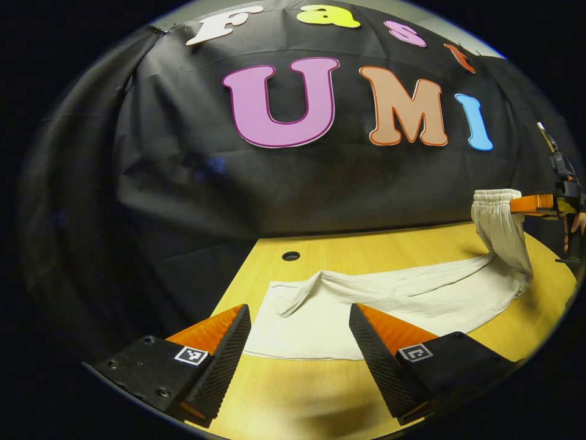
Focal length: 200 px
The wooden table at (385,251) sits 19.6 inches from the camera.
The distance from the camera to the surface at (409,195) is 21.2 inches.
With the trousers at (397,299) set to zero depth, the surface at (320,258) sits at 8.6 inches.
Measured from the camera, the surface at (316,236) is 25.0 inches away.
Ranking the surface at (275,237) and the surface at (392,278) by depth, the farther comes out as the surface at (275,237).
In camera coordinates, the surface at (367,82) has a depth of 15.1 inches.
